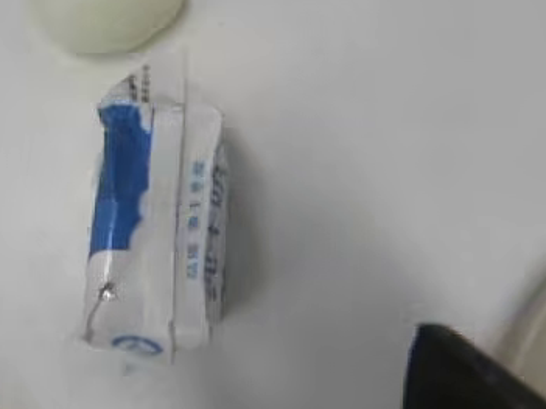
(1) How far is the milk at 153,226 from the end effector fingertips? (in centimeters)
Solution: Approximately 8.5 cm
